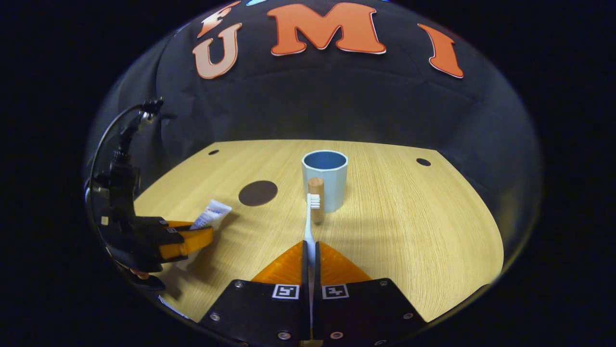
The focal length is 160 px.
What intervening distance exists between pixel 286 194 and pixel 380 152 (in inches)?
13.53

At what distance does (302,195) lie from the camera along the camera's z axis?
302 millimetres

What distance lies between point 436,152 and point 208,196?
76.9 centimetres

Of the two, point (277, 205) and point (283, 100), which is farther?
point (283, 100)

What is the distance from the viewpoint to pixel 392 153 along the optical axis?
0.444 meters

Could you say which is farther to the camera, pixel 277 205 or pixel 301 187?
pixel 301 187

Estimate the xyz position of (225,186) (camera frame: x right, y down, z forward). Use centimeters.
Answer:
(-21.1, 2.3, 34.4)

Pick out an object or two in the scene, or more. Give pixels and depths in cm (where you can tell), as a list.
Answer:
- cup (332,185): 22.8 cm
- toothbrush (309,217)
- toothpaste (211,214)

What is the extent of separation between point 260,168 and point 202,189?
0.178 m

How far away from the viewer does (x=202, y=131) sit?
575mm

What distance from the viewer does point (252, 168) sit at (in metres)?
0.410

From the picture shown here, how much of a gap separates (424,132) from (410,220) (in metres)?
0.413

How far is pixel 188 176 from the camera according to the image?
0.407 meters

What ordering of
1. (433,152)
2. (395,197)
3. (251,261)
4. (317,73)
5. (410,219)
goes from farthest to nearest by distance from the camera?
(433,152) → (317,73) → (395,197) → (410,219) → (251,261)

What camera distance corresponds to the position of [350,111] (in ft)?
1.467

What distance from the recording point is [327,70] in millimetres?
349

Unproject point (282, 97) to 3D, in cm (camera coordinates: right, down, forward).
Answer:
(-9.2, -31.0, 45.0)

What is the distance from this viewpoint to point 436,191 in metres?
0.273
